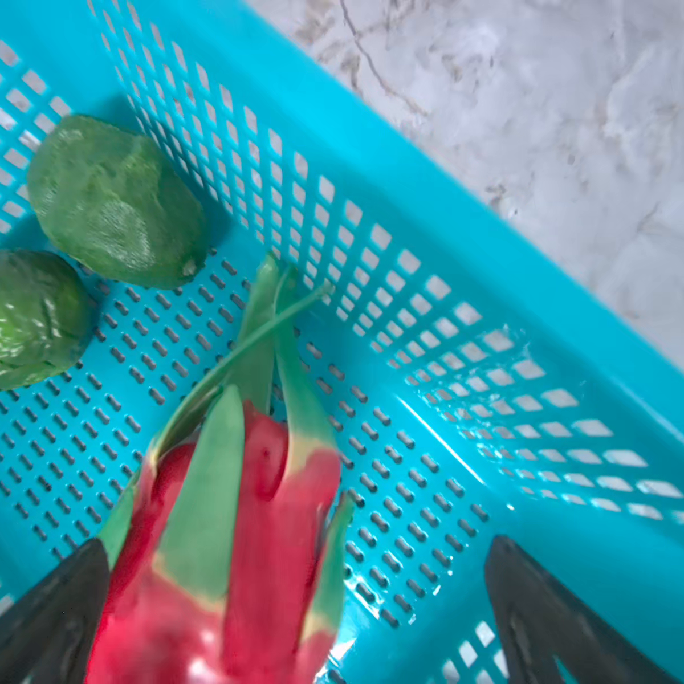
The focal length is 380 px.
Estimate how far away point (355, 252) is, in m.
0.13
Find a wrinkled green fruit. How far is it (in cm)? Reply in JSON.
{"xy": [4, 320], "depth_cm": 15.9}
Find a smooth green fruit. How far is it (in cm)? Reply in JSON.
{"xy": [119, 201], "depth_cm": 14.7}
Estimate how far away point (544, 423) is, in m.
0.12
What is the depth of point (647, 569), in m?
0.12
